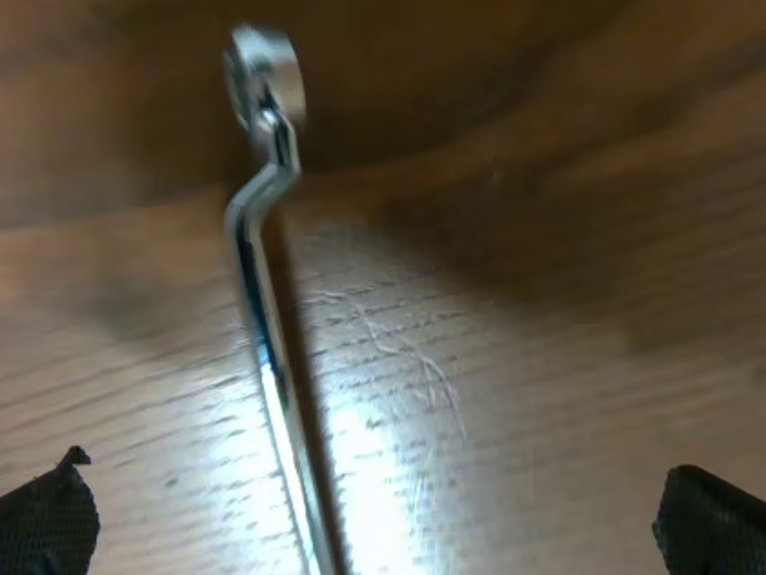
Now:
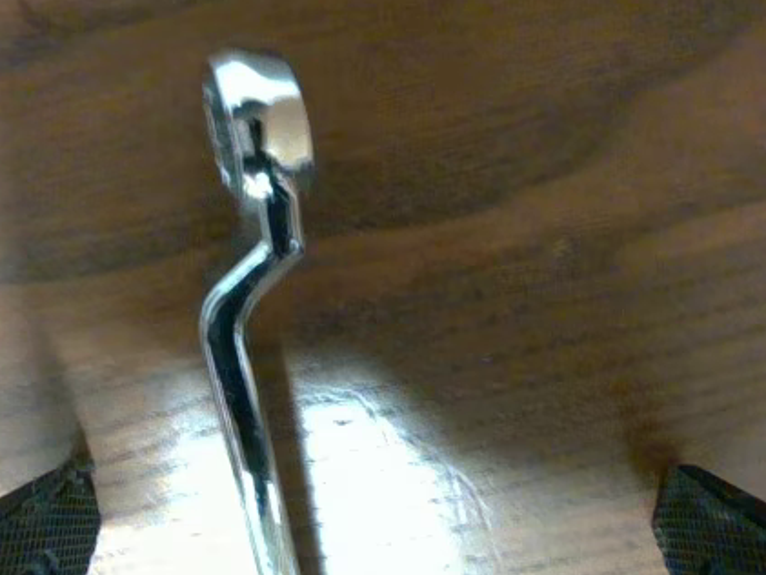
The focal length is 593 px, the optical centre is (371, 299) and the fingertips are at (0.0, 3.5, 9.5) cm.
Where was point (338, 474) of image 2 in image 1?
[334, 365]
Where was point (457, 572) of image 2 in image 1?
[431, 447]
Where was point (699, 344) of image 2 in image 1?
[612, 251]
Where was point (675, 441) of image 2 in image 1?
[602, 330]
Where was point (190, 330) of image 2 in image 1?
[216, 249]
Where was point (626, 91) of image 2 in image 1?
[541, 54]
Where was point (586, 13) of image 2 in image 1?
out of view
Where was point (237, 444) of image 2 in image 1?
[257, 338]
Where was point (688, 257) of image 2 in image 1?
[596, 181]
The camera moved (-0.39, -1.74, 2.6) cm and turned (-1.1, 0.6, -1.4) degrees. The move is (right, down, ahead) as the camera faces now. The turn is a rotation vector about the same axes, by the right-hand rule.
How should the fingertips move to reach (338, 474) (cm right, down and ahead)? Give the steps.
Same point in image 1: (334, 365)
Lens distortion: small
Corrected for the turn = (334, 365) rotated by (1.1, -0.6, 1.4) degrees = (326, 353)
Shift in y = 353 − 474 = -121 px
Pixels from centre = 353 − 299 = 54 px
Depth = (focal length × move down − pixels from centre × move ahead) / shift = (593 × (-1.74) − 54 × 2.6) / (-121) = (-1031.82 − 140.4) / (-121) = -1172.22 / (-121) = 9.7 cm
Right of the camera = (x − centre x) × depth / focal length = (338 − 371) × 9.7 / 593 = -0.5 cm
Down from the camera = (y − centre y) × depth / focal length = (474 − 299) × 9.7 / 593 = 2.9 cm
From the fingertips = (right, down, depth) − fingertips = (-0.5, 2.9, 9.7) − (0.0, 3.5, 9.5) = (-0.5, -0.6, 0.2) cm
Would the fingertips close on that exact spot? yes
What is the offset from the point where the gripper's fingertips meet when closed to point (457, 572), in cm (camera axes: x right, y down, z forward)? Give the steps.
Same point in image 1: (431, 447)
Lens distortion: small
Corrected for the turn = (431, 447) rotated by (1.1, -0.6, 1.4) degrees = (421, 436)
Shift in y = 436 − 572 = -136 px
Pixels from centre = 436 − 299 = 137 px
Depth = (focal length × move down − pixels from centre × move ahead) / shift = (593 × (-1.74) − 137 × 2.6) / (-136) = (-1031.82 − 356.2) / (-136) = -1388.02 / (-136) = 10.2 cm
Right of the camera = (x − centre x) × depth / focal length = (457 − 371) × 10.2 / 593 = 1.5 cm
Down from the camera = (y − centre y) × depth / focal length = (572 − 299) × 10.2 / 593 = 4.7 cm
From the fingertips = (right, down, depth) − fingertips = (1.5, 4.7, 10.2) − (0.0, 3.5, 9.5) = (1.5, 1.2, 0.7) cm
Would the fingertips close on that exact spot? maybe
